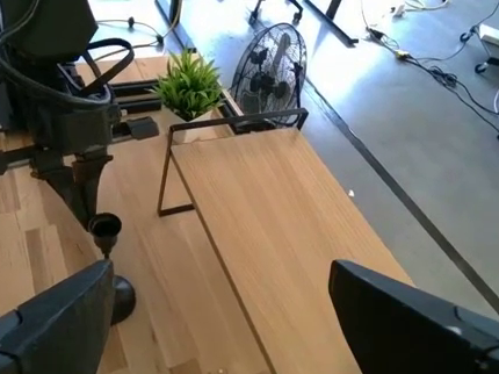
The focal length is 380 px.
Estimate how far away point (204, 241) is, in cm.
58.3
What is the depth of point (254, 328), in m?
0.36
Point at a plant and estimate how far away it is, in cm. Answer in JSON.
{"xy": [188, 91], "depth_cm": 60.7}
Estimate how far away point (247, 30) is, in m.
2.78
